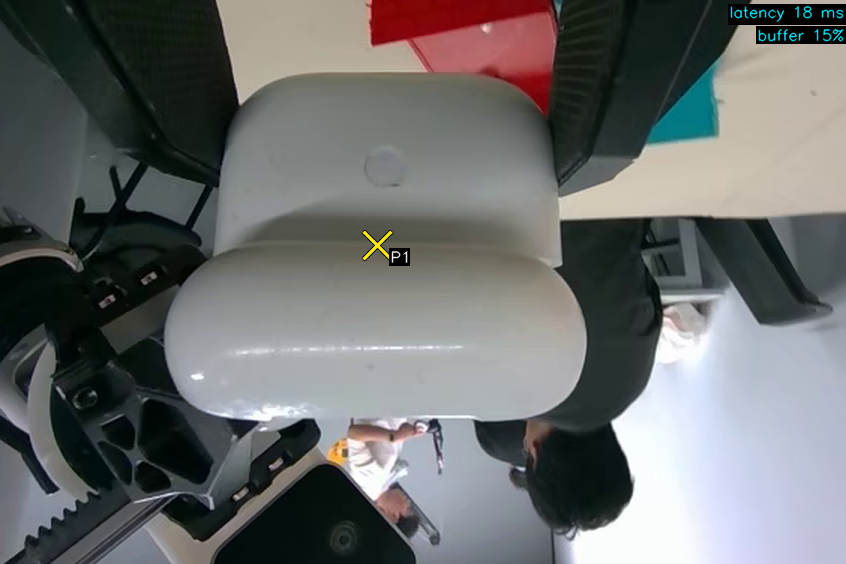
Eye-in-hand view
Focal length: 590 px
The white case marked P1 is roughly 5.0 cm across.
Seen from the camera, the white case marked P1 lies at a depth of 7.9 cm.
